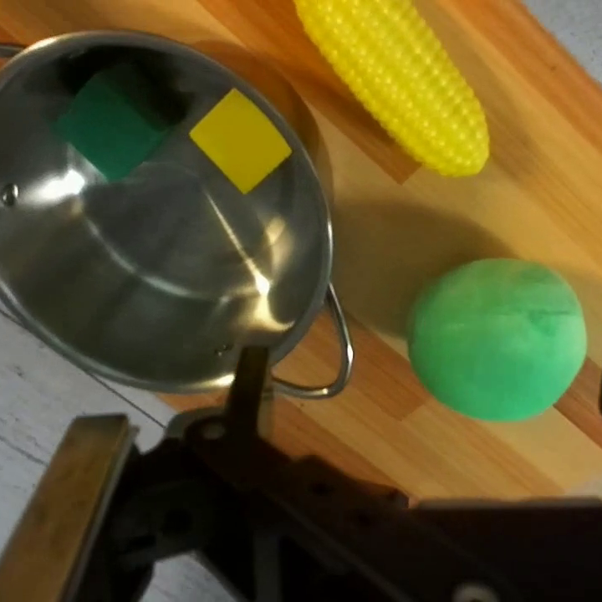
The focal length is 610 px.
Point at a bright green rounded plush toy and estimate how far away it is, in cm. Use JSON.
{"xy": [497, 323], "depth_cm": 20.4}
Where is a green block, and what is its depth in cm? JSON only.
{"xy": [114, 126], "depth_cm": 22.4}
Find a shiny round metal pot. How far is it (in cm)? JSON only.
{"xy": [160, 270], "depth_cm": 27.5}
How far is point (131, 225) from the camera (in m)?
0.27
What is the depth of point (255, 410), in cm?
12.3
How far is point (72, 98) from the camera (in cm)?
22.8
